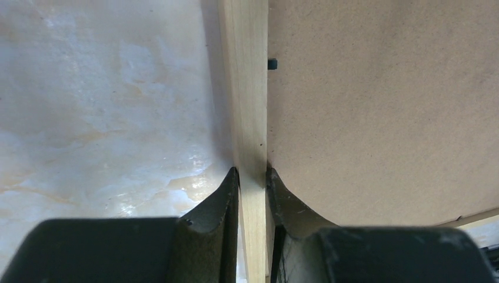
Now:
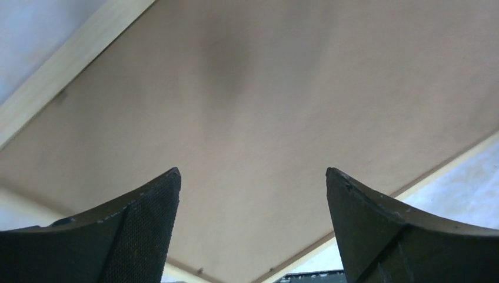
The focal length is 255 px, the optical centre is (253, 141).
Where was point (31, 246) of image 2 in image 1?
on the gripper
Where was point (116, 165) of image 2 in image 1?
hidden
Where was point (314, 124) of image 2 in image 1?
[374, 157]
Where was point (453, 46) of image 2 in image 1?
out of view
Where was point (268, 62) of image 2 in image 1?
[312, 107]
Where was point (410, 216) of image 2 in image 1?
on the gripper
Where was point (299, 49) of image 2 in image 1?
[354, 82]
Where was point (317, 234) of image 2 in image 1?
hidden
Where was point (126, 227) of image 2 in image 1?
on the gripper
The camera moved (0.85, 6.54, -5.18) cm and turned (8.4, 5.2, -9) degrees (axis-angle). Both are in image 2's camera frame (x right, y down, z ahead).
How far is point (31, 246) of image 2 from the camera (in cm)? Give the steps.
Same point in image 1: it moves with the camera, so can't triangulate
Depth: about 4.8 cm
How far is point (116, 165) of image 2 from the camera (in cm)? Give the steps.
Same point in image 1: hidden, so can't triangulate
Depth: about 20.8 cm
